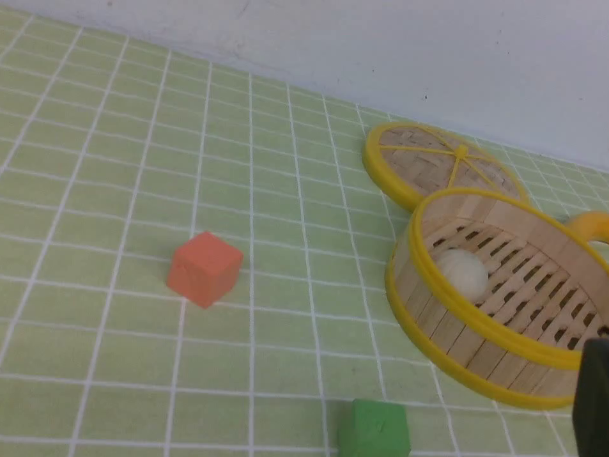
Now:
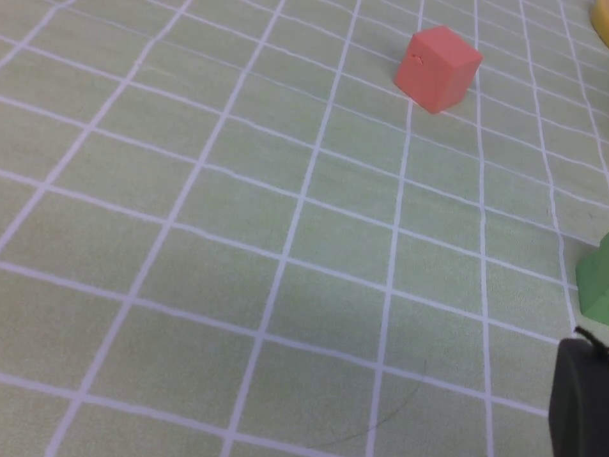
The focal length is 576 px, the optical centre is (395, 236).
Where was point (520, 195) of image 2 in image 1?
[288, 370]
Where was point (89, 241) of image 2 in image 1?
out of view
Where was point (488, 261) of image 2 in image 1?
[256, 450]
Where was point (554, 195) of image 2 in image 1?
[320, 361]
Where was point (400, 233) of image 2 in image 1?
[171, 448]
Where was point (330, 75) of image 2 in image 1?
[101, 297]
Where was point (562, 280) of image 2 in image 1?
[324, 447]
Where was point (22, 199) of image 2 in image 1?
out of view
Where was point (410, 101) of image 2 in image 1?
[183, 301]
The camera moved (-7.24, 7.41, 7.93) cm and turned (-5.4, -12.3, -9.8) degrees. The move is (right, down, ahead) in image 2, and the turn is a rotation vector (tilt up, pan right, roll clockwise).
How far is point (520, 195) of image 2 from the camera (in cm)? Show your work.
Same point in image 1: (288, 370)
Lens distortion: small
With the camera's turn undone = (288, 370) rotated by (5.4, 12.3, 9.8) degrees = (397, 303)
Parallax in x = 397 - 520 = -123 px
Pixels from centre = 397 - 395 = 2 px
Depth = (focal length × move right - pixels from centre × move ahead) / parallax = (576 × (-7.24) - 2 × 7.93) / (-123) = (-4170.24 - 15.86) / (-123) = -4186.1 / (-123) = 34.0 cm
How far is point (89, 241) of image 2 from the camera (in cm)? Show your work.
Same point in image 1: out of view, so can't triangulate
Estimated depth ≈ 21.7 cm
